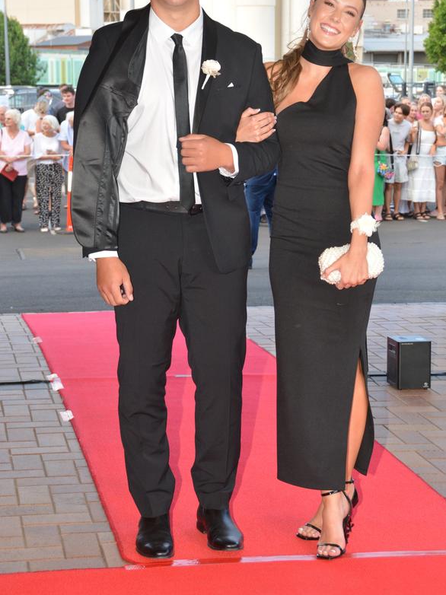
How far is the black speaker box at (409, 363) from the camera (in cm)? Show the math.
Edge pixels: (409, 337), (409, 390)
Physical size ≈ 31.2 cm
Size in pixels = 390 − 337 = 53 px
Focal length ≈ 1030 px
Distance from the camera = focal length × physical size ÷ size in pixels = 1030 × 31.2 ÷ 53 = 606.3 cm
